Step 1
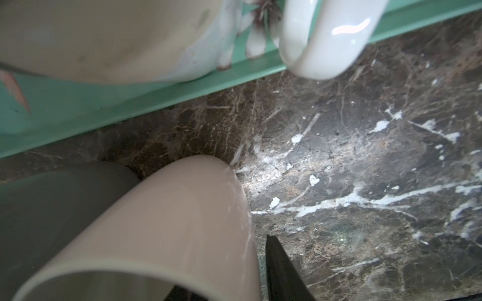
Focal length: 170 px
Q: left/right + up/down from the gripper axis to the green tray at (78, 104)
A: Correction is 0.119 m to the left and 0.060 m up.
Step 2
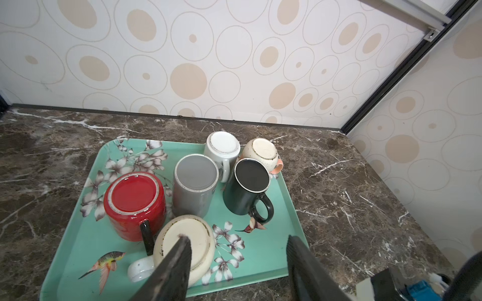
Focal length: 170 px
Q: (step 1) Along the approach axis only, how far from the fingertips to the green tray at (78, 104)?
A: Around 0.068 m forward.
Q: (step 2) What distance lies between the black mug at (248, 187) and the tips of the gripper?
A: The gap is 0.232 m.
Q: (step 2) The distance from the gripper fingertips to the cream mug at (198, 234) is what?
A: It measures 0.178 m.
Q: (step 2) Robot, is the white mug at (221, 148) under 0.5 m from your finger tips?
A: yes
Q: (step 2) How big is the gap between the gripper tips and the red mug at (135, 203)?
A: Something like 0.228 m.
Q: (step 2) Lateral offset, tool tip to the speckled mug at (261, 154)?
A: Approximately 0.059 m to the right.
